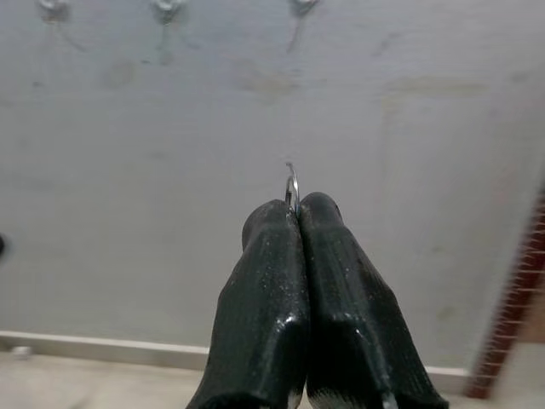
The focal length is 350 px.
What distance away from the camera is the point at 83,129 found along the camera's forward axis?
78.8 centimetres

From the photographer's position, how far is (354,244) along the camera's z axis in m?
0.07

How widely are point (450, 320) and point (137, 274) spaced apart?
794mm

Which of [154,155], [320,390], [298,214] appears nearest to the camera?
[320,390]

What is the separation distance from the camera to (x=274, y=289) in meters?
0.06

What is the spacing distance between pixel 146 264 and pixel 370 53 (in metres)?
0.70

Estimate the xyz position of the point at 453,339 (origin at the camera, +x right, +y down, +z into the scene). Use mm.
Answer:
(457, 341, 856)

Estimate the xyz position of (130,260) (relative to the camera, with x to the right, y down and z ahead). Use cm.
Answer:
(-35.6, 14.4, 86.7)

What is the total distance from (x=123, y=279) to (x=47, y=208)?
0.26 meters

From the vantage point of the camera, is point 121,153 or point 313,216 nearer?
point 313,216

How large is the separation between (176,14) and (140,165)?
33.2cm

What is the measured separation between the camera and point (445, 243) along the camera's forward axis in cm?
77.5

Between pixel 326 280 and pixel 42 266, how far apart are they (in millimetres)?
1073

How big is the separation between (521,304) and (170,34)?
95.9 centimetres

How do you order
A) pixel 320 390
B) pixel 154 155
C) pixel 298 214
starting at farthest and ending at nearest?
pixel 154 155
pixel 298 214
pixel 320 390

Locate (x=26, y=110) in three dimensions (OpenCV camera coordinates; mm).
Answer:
(-572, -218, 798)

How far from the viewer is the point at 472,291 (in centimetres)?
80.9

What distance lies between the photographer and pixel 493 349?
0.83m

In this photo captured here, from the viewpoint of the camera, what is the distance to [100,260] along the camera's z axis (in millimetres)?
881

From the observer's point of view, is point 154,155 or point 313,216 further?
point 154,155

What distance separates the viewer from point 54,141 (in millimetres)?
803

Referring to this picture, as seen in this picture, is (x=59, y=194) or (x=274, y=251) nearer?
(x=274, y=251)

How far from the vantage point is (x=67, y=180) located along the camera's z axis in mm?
819
